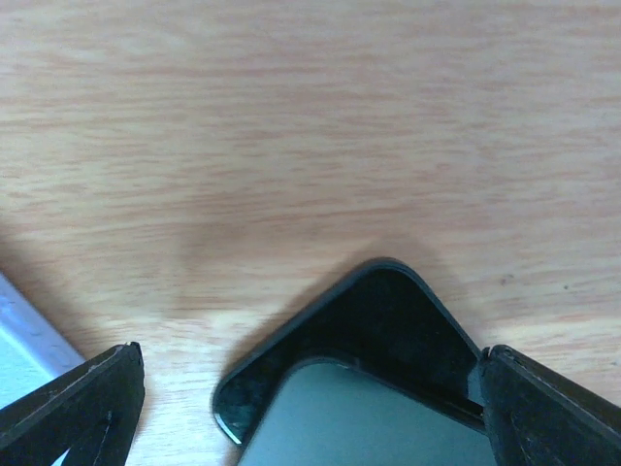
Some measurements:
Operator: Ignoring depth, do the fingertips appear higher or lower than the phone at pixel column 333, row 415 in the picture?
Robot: Higher.
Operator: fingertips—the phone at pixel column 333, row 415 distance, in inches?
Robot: About 0.8 inches.
